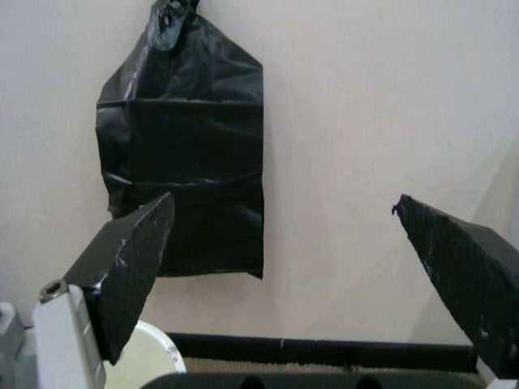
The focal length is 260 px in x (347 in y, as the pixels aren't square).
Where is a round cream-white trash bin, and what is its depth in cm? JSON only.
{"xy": [150, 356], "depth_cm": 34.2}
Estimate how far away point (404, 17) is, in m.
0.448
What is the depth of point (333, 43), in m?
0.468
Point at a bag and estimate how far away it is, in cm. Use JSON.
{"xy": [179, 127], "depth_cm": 43.1}
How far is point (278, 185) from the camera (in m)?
0.534
